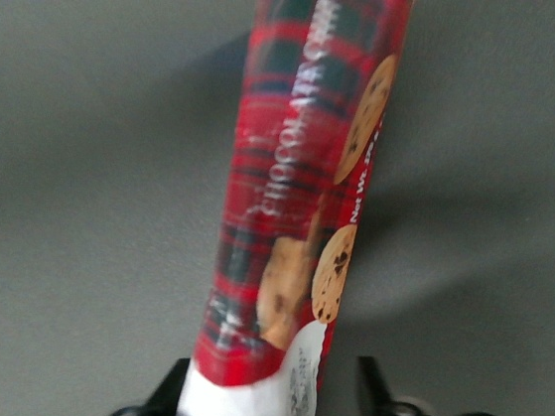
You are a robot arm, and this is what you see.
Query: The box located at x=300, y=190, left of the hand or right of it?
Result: Right, I think.
